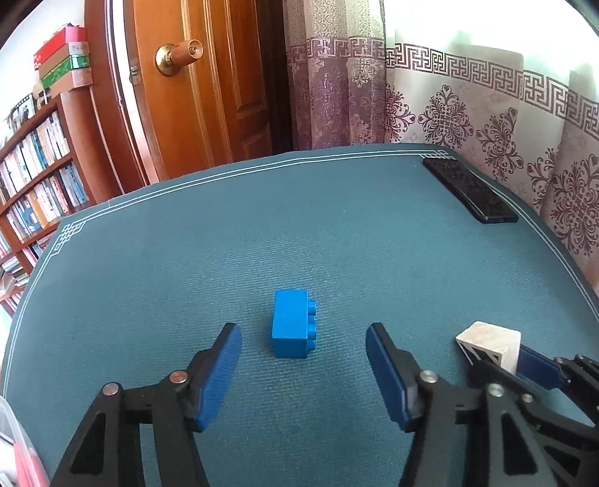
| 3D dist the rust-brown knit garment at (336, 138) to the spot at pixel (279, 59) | Not in frame. |
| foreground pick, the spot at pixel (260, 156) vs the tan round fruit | Not in this picture. |
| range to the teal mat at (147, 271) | 208 millimetres. |
